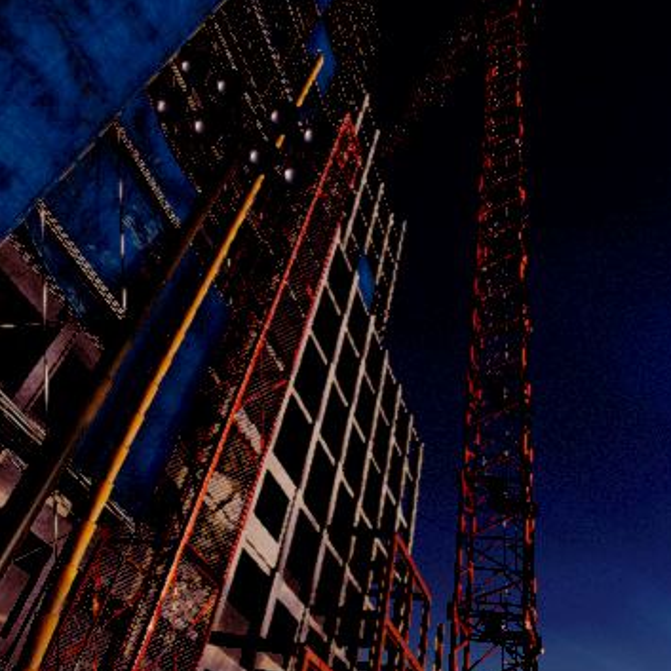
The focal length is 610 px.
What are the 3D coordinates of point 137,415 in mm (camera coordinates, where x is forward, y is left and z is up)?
(16172, 5208, -2025)

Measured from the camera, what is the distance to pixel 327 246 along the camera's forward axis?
28647 mm

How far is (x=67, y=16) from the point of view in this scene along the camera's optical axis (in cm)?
1505

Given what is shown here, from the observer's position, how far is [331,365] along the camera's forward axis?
35.5 metres

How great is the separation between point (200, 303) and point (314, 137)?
10769mm

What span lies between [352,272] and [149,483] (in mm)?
25595

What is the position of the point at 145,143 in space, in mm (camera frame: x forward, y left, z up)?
(17945, 5761, 5862)

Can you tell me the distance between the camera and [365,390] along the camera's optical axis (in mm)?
43231

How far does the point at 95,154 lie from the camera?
1644 centimetres

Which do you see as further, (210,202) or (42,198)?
(42,198)

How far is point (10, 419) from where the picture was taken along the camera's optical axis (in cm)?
1376

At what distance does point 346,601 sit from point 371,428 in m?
10.8

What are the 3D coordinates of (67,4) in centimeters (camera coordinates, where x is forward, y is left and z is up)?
(1506, 695, 860)

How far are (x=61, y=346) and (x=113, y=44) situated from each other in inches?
340

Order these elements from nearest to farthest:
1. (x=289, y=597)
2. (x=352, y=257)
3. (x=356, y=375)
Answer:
(x=289, y=597), (x=356, y=375), (x=352, y=257)

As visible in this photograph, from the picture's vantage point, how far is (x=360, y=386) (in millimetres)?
43049

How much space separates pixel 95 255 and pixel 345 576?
25536 millimetres

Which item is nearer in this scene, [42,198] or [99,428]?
[42,198]

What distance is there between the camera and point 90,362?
18.2 meters

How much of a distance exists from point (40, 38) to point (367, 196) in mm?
47259

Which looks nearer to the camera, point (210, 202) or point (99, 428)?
point (210, 202)

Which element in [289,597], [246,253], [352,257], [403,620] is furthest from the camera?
[352,257]

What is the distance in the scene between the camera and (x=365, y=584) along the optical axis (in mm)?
38759
